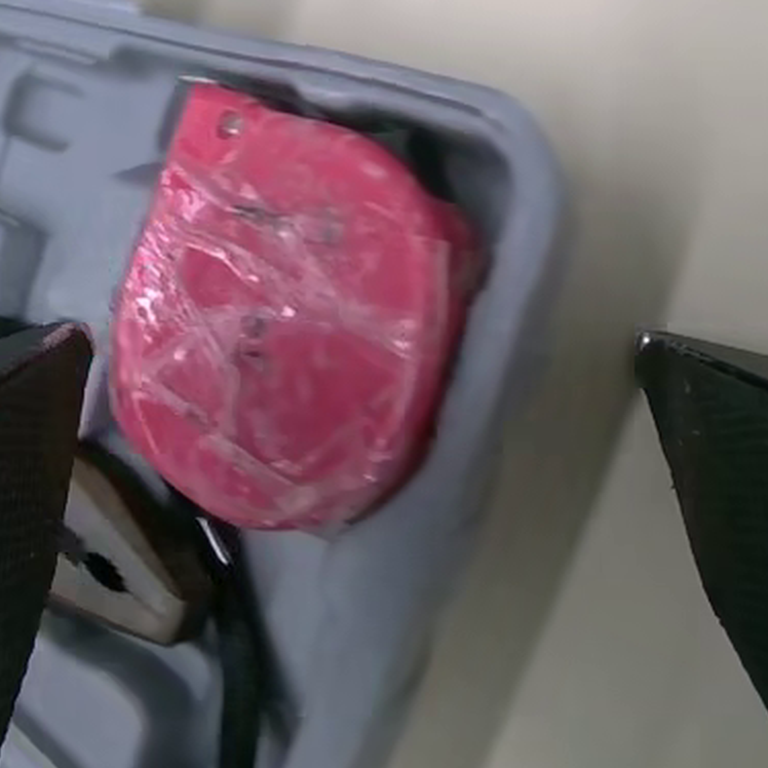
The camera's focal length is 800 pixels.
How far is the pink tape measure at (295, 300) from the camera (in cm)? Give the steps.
Actual size: about 5.6 cm
Endpoints: (220, 520), (353, 132)
Size in the image = sqrt((353 - 220)^2 + (520 - 132)^2) = 410 px
Depth = focal length * actual size / size in the image = 800 * 5.6 / 410 = 10.9 cm
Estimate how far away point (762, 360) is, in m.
0.086
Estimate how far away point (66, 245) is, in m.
0.153
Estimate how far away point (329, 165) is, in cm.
10.8
